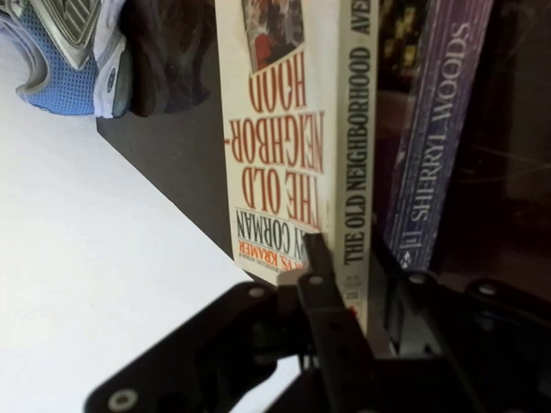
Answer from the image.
Which is the more distant of point 528,63 and the blue-grey sneaker @ 63,69? Reply in plain English.
Answer:
Of point 528,63 and the blue-grey sneaker @ 63,69, the one sitting further away is the blue-grey sneaker @ 63,69.
Find how much deeper point 197,51 is than point 546,115 in this image. Report lengths in cm. Reply in plain English.
Answer:
Along the optical axis, point 197,51 is offset behind point 546,115 by 19.9 cm.
Point 528,228: more than 21 cm from the lens or not? True or false?
Answer:
False
